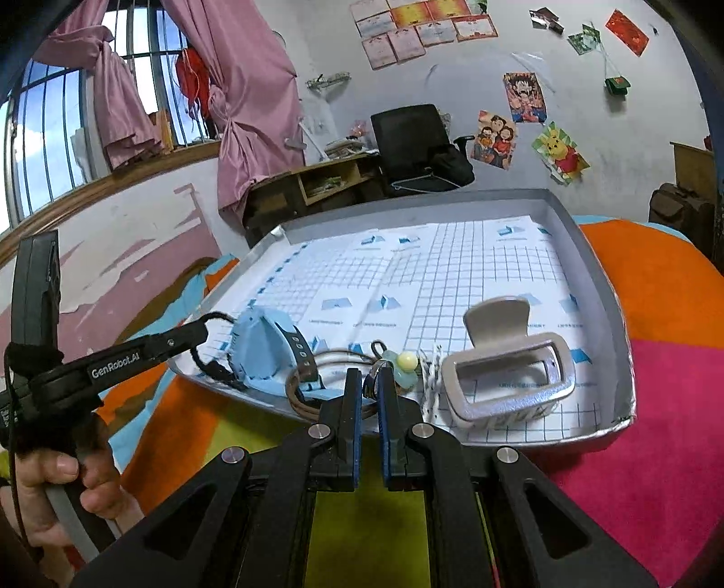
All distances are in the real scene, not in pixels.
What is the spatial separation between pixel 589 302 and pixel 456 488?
5.81 inches

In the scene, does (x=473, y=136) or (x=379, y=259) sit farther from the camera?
(x=473, y=136)

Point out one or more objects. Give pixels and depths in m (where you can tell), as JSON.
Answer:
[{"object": "blue watch", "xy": [263, 348], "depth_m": 0.171}, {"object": "pale bead", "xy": [407, 362], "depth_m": 0.135}, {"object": "black office chair", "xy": [416, 145], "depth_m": 1.474}, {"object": "silver tray", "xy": [603, 282]}, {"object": "small silver ring", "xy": [370, 387]}]

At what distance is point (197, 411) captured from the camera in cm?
20.6

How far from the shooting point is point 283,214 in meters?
1.029

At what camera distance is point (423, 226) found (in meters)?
0.291

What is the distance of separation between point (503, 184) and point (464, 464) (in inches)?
78.17

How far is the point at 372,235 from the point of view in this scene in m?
0.304

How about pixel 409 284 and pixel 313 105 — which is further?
pixel 313 105

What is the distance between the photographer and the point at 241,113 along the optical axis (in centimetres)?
106.9

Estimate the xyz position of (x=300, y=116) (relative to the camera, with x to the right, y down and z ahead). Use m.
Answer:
(-0.373, -1.110, 1.331)

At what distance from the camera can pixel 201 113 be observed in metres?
0.919

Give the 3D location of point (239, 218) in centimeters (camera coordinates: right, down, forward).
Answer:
(-55.0, -38.3, 109.9)

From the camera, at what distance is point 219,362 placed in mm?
224

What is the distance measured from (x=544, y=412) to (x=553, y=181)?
1975mm

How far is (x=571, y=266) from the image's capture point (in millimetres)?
163

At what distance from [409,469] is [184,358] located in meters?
0.222

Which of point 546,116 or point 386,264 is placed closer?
point 386,264
